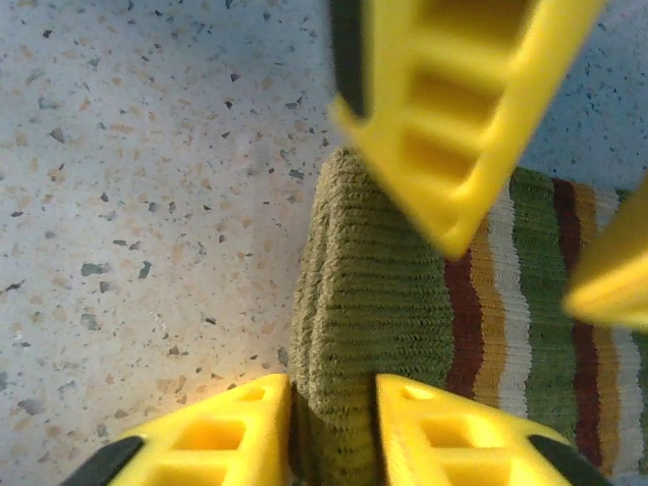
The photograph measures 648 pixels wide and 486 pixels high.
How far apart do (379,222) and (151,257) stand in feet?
0.179

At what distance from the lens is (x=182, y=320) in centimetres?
9.2

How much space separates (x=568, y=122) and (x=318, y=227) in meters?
0.112

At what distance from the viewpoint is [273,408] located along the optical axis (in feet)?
0.243

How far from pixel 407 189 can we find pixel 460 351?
60mm

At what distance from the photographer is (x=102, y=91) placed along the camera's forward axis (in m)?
0.096

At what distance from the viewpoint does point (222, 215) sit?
3.93 inches

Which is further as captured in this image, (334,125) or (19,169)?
(334,125)

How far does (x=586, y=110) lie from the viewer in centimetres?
15.3

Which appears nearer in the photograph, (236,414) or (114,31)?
(236,414)

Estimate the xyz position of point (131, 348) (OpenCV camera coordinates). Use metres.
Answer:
(-0.042, 0.023, 0.088)

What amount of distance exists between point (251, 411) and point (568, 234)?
0.372 feet

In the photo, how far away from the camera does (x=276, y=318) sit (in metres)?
0.099

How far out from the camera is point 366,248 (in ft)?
0.314

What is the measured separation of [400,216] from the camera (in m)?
0.102

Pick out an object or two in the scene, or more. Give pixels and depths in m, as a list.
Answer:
- speckled table (131,202): 0.093 m
- olive-green sock (376,273): 0.096 m

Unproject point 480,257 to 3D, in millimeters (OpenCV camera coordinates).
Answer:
(45, 4, 114)
